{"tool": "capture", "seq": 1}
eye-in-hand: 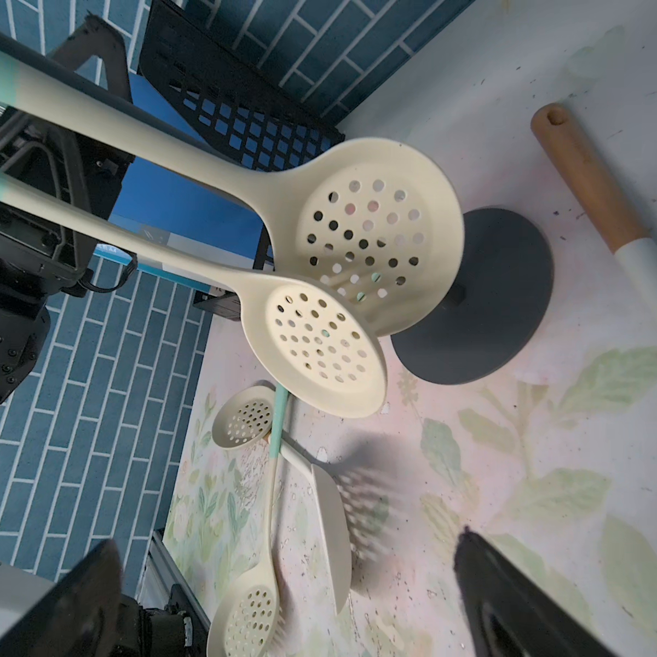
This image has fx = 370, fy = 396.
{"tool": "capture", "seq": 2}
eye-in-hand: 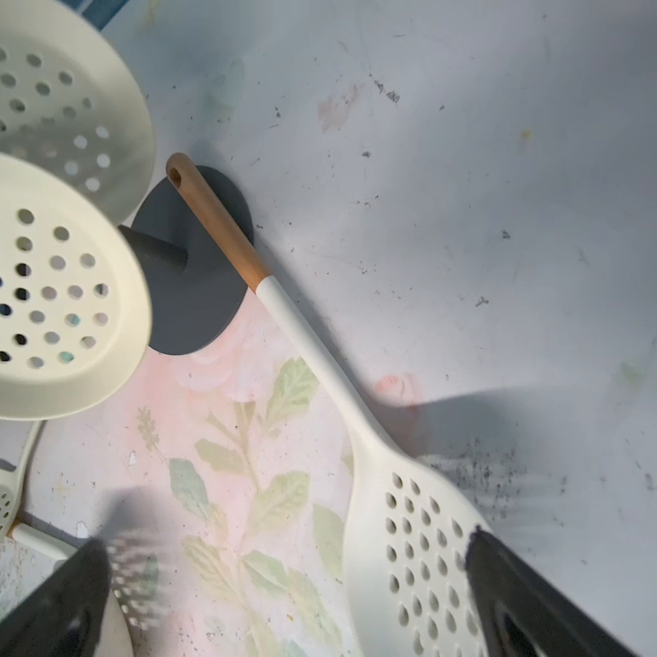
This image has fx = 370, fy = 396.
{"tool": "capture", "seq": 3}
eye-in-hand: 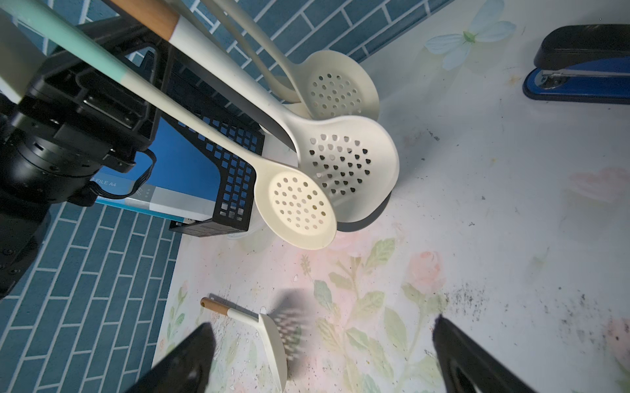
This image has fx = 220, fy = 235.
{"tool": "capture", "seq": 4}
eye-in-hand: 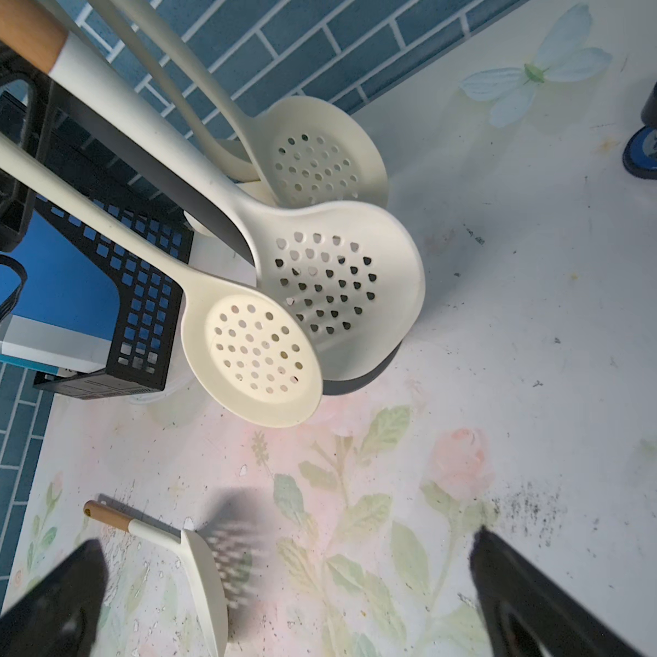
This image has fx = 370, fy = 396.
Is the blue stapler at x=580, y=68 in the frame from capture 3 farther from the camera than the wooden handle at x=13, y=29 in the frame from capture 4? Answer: Yep
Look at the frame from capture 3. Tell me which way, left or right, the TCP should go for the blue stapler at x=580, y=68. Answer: right
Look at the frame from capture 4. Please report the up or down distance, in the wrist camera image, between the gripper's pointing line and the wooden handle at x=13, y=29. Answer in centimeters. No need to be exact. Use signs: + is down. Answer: -12
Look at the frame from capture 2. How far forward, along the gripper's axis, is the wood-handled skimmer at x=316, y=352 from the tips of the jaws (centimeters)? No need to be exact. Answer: 13
